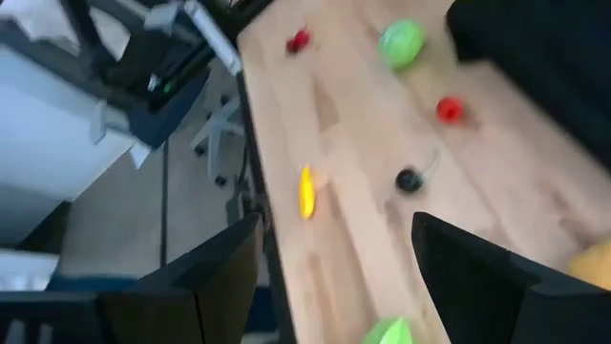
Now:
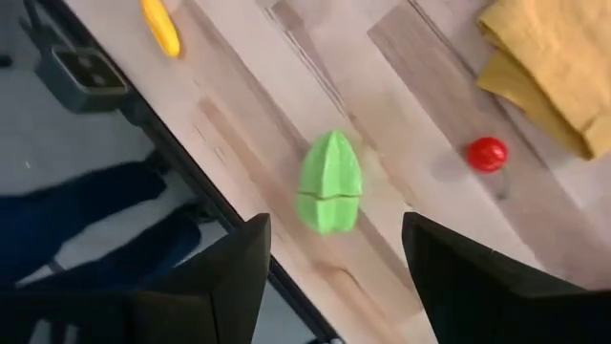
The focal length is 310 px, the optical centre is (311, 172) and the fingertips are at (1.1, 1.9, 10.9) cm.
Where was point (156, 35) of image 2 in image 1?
[300, 200]
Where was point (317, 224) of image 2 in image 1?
out of view
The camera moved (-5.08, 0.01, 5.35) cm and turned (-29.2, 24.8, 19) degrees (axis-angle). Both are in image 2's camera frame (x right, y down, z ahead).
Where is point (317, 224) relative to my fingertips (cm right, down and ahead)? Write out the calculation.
In image 1: out of view, so can't triangulate
Depth by eye ≈ 22.9 cm
Right of the camera = (x − centre x) × depth / focal length = (317 − 311) × 22.9 / 310 = 0.4 cm
Down from the camera = (y − centre y) × depth / focal length = (224 − 172) × 22.9 / 310 = 3.8 cm
Offset = (right, down, depth) − fingertips = (0.4, 3.8, 22.9) − (1.1, 1.9, 10.9) = (-0.7, 1.9, 12.0) cm
Between the fingers? no
